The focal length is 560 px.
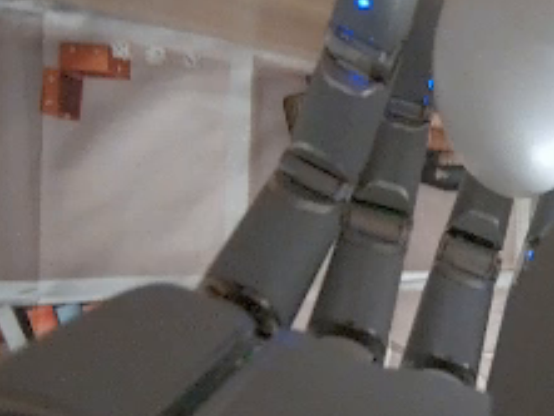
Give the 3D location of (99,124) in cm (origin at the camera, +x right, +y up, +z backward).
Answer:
(-12.9, 6.0, -51.7)

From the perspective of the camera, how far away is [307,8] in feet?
1.22

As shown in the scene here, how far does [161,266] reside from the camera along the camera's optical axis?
0.53m

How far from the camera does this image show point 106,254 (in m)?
0.53

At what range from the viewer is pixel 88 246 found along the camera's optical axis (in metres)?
0.53

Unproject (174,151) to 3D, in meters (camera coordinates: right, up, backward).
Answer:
(-0.077, 0.043, -0.528)

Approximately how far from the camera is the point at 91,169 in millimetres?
519

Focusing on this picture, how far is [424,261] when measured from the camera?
0.58m

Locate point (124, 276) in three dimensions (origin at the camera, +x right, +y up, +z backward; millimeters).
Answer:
(-117, -55, -531)

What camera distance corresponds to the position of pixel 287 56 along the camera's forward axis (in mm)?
536

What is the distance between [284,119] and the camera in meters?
0.54

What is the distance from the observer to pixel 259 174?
0.54 metres
